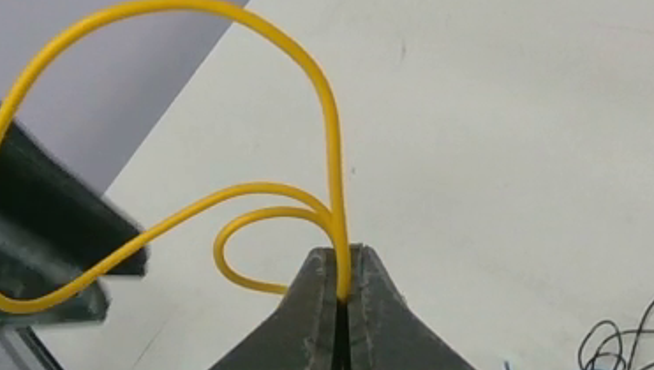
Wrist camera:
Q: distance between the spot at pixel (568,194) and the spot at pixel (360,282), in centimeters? 39.1
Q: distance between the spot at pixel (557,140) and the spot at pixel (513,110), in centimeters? 4.8
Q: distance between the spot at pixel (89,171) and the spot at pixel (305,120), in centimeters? 29.5
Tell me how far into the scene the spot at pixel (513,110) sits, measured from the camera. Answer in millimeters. 545
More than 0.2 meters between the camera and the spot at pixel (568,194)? Yes.
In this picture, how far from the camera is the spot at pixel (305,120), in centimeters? 67.6
